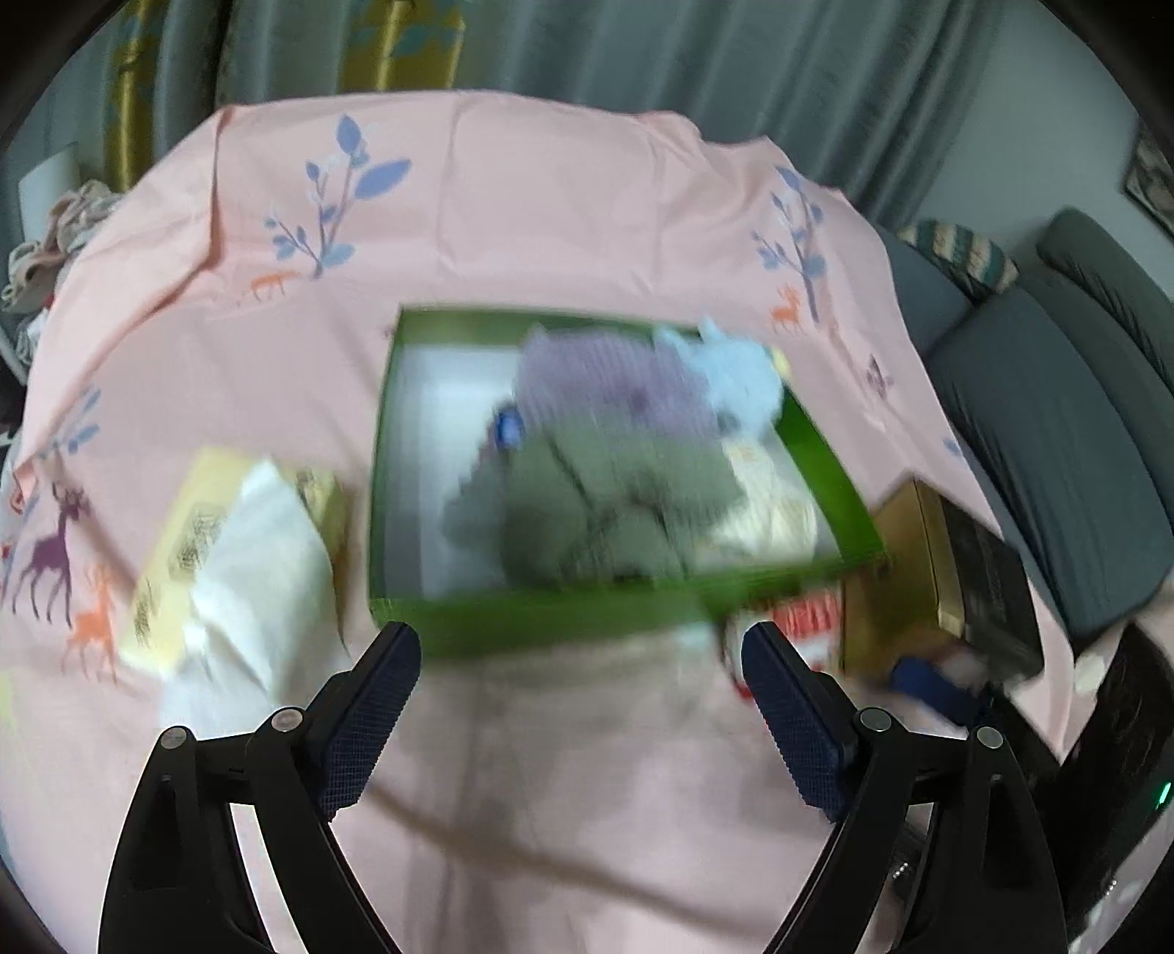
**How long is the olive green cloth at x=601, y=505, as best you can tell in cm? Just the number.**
8.7

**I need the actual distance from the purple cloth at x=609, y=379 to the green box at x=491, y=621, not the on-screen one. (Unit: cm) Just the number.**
11.5

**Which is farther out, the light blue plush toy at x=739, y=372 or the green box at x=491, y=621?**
light blue plush toy

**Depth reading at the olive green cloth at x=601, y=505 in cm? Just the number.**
16.7

